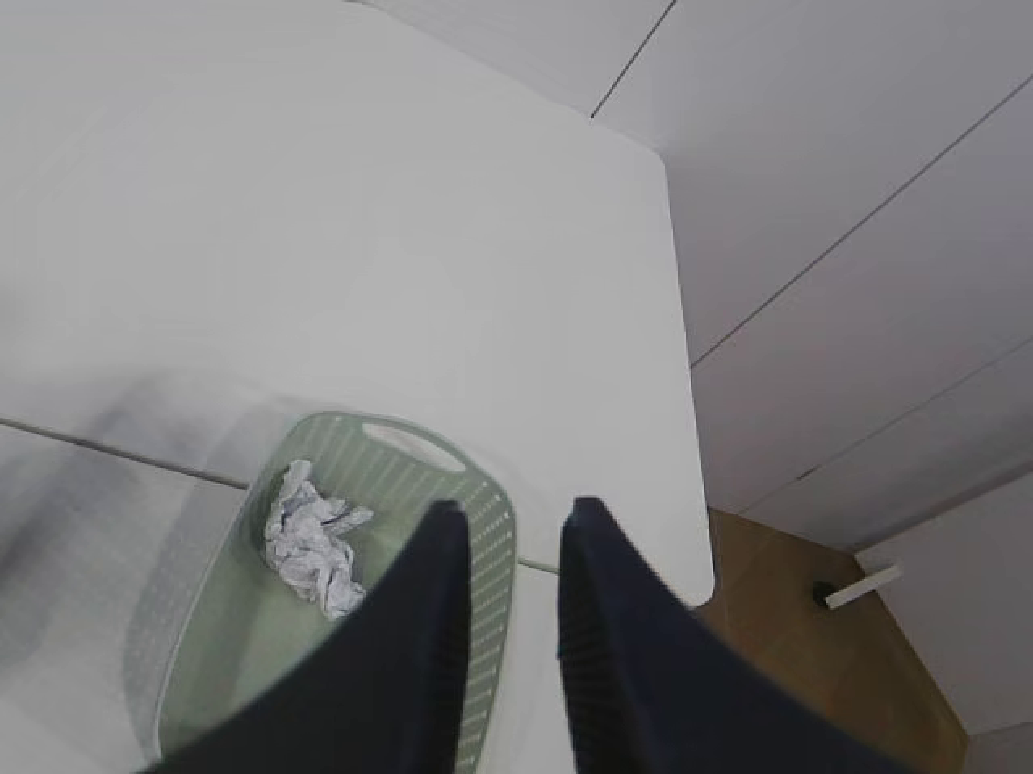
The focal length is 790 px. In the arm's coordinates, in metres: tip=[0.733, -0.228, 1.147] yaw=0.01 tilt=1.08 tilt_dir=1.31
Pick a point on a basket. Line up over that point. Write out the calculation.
Basket: pixel (486, 534)
Spot straight below the gripper: below the picture
Error right in the picture: about 0.151 m
Error up in the picture: about 0.131 m
Picture right, in the arm's axes = (cos(yaw), sin(yaw)) = (cos(0.01), sin(0.01)) = (1.000, 0.010)
Picture up, in the arm's axes = (-sin(yaw), cos(yaw)) = (-0.010, 1.000)
Move = error right * picture right + error up * picture up = 0.151 * (1.000, 0.010) + 0.131 * (-0.010, 1.000) = (0.150, 0.133) m
Goal = tip + move = (0.733, -0.228) + (0.150, 0.133) = (0.883, -0.095) m
Distance to move = sqrt(0.150^2 + 0.133^2) = 0.200 m
Lined up to begin with (within 0.02 m)? 0.200 >= 0.02, so no
